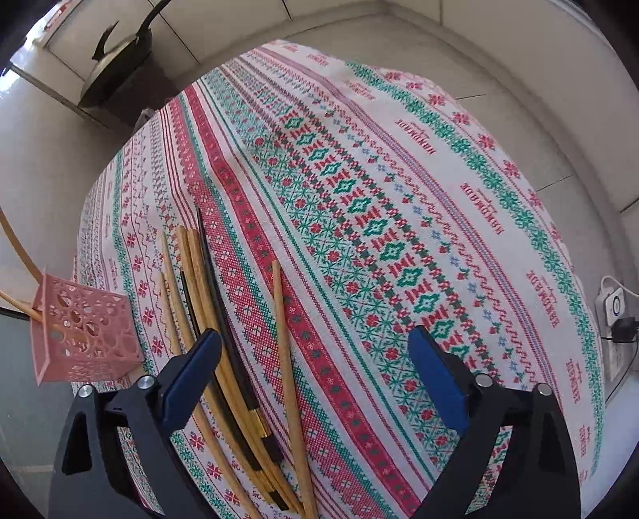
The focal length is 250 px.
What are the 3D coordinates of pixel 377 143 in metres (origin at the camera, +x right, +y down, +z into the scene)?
(0.045, -0.087, 0.159)

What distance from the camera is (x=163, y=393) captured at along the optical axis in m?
0.063

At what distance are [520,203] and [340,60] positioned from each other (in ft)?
0.690

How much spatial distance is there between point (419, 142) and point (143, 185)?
0.273 m

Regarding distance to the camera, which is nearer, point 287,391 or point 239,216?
point 287,391

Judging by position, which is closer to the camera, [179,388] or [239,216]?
[179,388]

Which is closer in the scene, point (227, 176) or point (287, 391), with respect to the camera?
point (287, 391)

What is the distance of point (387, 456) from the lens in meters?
0.109

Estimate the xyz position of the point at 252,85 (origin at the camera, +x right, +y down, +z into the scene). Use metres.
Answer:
(-0.068, -0.193, 0.208)

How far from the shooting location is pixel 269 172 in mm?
174

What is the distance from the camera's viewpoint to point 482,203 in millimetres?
130

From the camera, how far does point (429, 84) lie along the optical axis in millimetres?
166

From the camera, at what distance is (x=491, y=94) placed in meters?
0.414

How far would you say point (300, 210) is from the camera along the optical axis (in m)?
0.162

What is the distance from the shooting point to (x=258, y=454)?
12.4 cm

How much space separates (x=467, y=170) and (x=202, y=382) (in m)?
0.197

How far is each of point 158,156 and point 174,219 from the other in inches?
4.16

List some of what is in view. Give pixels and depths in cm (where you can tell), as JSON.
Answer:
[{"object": "pink basket", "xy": [86, 331]}, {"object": "woven patterned cloth", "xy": [399, 180], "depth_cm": 14.8}]
